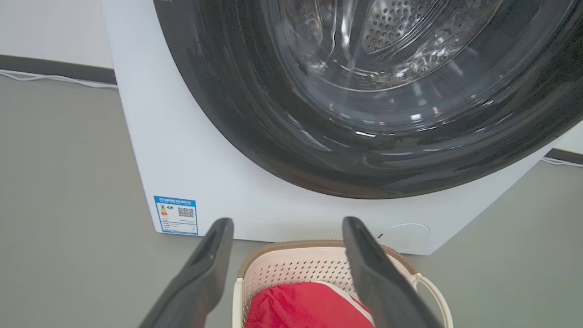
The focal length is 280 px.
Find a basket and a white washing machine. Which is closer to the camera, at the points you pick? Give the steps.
Basket: at (296, 261), depth ≈ 45.6 cm
White washing machine: at (328, 104), depth ≈ 34.1 cm
Comparison: 34.1 < 45.6
Closer: white washing machine
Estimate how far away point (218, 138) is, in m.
0.36
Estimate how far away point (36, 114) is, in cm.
70.5
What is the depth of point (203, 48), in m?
0.26
